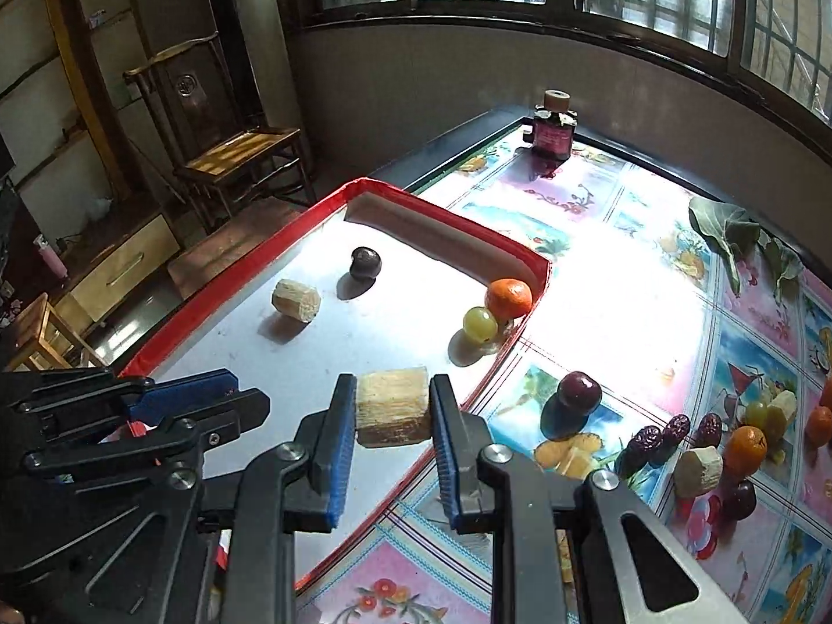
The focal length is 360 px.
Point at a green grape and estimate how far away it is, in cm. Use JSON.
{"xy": [480, 324], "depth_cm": 23.4}
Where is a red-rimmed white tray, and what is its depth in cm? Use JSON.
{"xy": [441, 261], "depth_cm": 29.8}
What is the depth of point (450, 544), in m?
0.162
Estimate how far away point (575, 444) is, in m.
0.189
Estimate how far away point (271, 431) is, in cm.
21.3
